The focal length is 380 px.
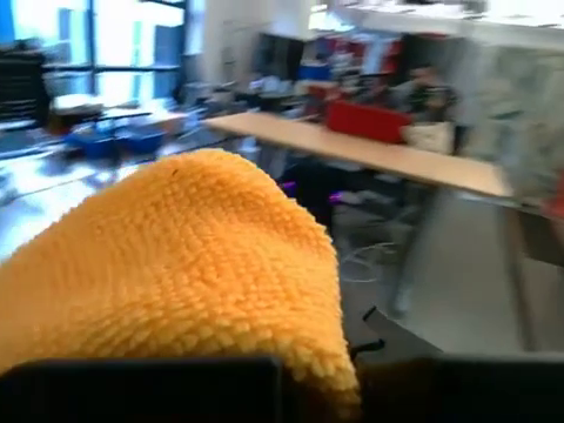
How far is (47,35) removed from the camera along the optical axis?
148.76 inches

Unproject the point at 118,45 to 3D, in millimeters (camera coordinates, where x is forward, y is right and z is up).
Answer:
(4457, -1973, 1998)

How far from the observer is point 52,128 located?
2.309m

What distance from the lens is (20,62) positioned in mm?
1983

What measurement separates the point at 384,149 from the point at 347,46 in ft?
8.095

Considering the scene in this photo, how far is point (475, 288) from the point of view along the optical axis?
9.403 ft

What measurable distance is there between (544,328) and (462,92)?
3196 millimetres

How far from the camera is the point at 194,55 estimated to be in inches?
200.89

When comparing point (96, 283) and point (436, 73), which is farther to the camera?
point (436, 73)

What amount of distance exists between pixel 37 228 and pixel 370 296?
7.831ft

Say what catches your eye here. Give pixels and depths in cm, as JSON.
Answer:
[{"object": "cloth", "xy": [174, 270], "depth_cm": 7.2}]

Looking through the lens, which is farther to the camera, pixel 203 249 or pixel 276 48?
pixel 276 48

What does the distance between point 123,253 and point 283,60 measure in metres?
3.418

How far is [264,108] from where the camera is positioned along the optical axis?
3356mm

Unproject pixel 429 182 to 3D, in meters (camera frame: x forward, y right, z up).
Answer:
(2.107, 0.796, 0.157)

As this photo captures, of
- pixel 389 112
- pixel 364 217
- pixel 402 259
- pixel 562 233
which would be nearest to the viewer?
pixel 389 112

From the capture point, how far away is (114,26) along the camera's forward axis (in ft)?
14.254

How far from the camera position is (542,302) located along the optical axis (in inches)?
110.67
